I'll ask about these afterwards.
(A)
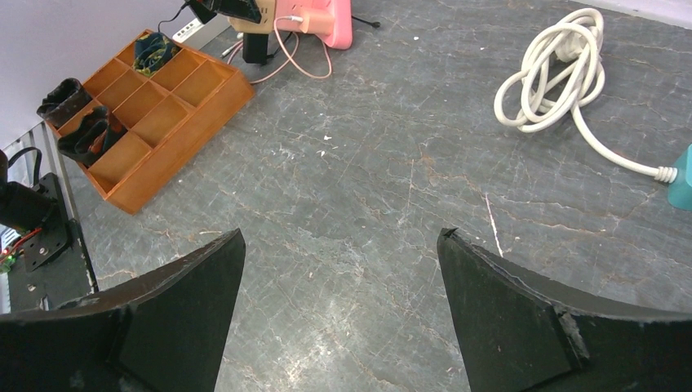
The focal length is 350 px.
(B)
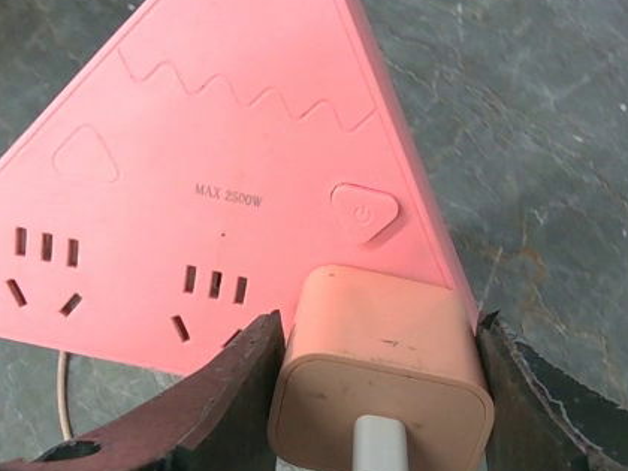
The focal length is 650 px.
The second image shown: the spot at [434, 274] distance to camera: 15 centimetres
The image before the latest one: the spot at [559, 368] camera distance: 7 centimetres
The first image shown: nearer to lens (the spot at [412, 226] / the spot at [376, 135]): The spot at [412, 226]
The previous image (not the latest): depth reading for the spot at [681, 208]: 29 centimetres
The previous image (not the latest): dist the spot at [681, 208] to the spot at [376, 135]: 30 centimetres
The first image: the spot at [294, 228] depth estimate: 40 centimetres
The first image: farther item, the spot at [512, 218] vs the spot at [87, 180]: The spot at [87, 180]
